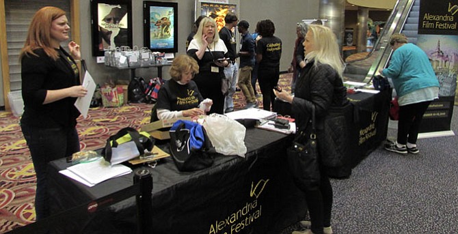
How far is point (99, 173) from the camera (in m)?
1.887
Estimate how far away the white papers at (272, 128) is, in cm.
288.7
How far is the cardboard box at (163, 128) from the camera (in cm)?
233.2
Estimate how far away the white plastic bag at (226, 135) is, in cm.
229.5
